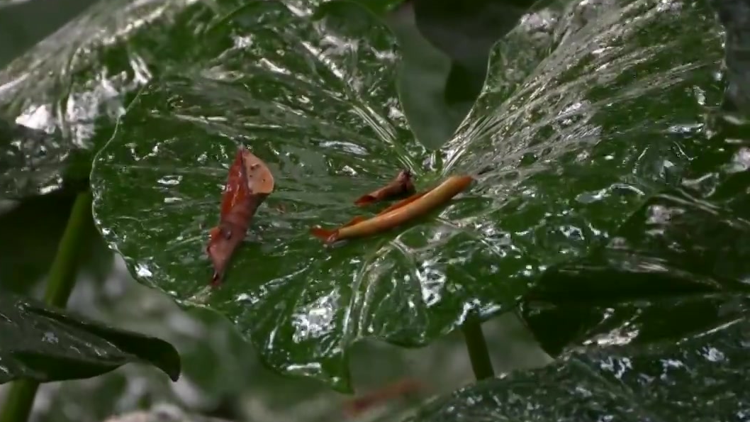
the curled red-brown leaf fragment at (397, 212) longest dimension (centimetres): 7.4
the green plant stem at (53, 298) camera distance (centimetres): 90.2
